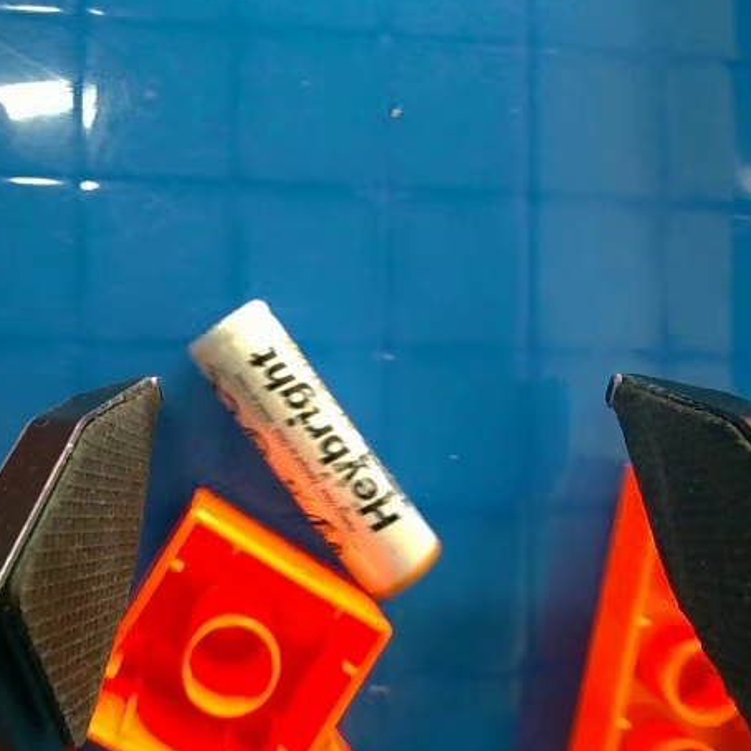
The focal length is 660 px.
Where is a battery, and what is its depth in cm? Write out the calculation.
Location: (262, 377)
Endpoints: (221, 321), (413, 580)
Apparent size = √((413 - 221)² + (580 - 321)²) = 322 px
Real size ≈ 5.3 cm
Depth = focal length · real size / apparent size = 660 · 5.3 / 322 = 10.9 cm
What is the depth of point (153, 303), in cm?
12.1
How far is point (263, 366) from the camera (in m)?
0.11
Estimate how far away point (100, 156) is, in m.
0.12
